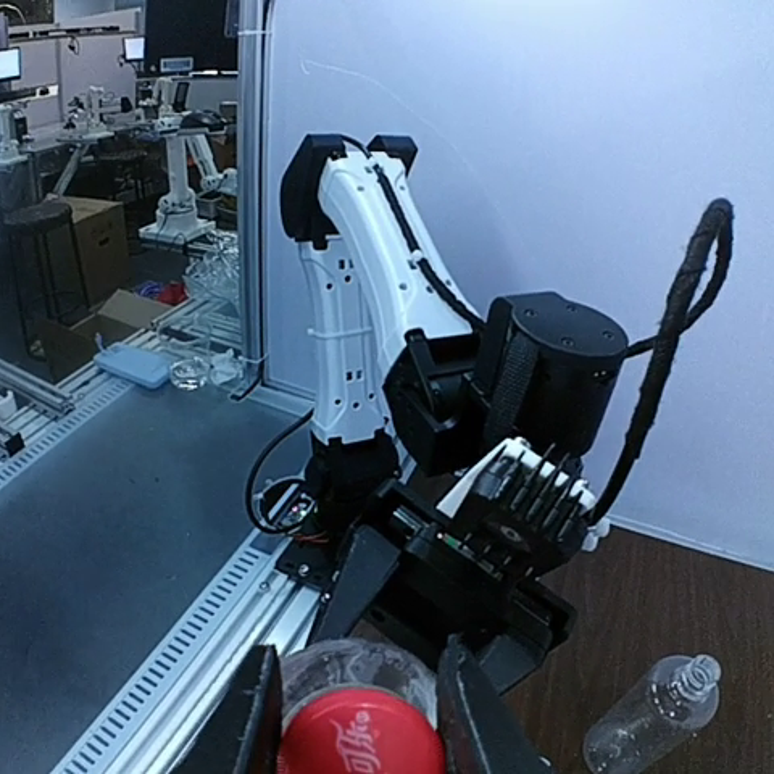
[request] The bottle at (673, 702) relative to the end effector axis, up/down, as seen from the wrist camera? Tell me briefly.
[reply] 0.254 metres down relative to the gripper axis.
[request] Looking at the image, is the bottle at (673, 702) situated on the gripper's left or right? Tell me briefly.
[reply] I'd say right.
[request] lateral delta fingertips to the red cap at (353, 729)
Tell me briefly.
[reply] 0.001 metres to the left, approximately.
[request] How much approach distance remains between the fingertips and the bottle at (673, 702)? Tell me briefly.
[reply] Around 0.127 metres to go.
